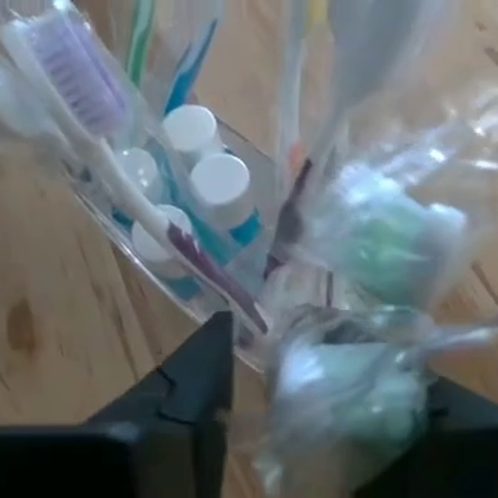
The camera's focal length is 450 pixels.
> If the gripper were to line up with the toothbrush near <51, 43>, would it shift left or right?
left
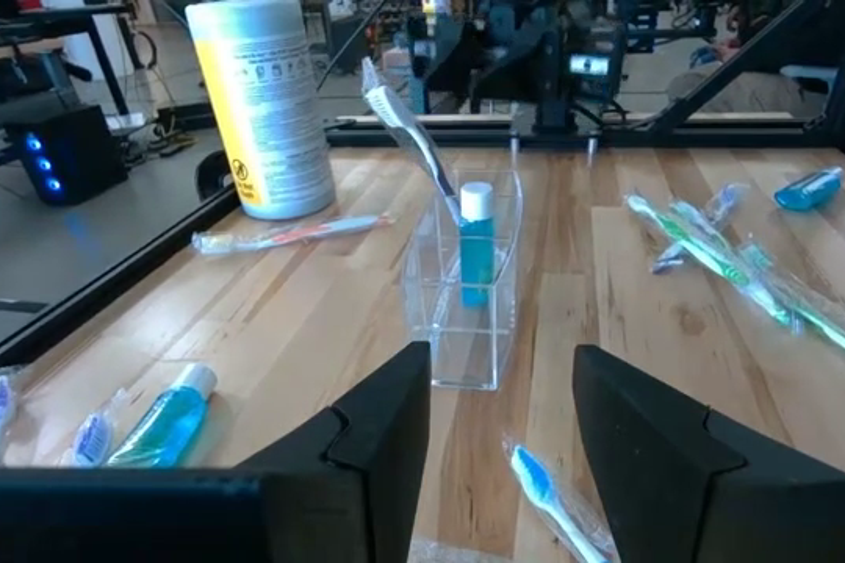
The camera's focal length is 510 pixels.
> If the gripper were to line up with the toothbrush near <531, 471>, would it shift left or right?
right
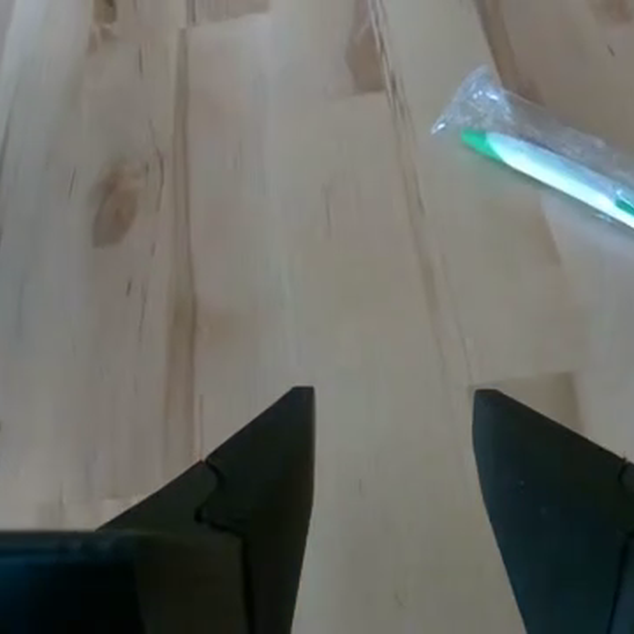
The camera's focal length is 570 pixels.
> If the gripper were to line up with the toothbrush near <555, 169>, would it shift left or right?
right
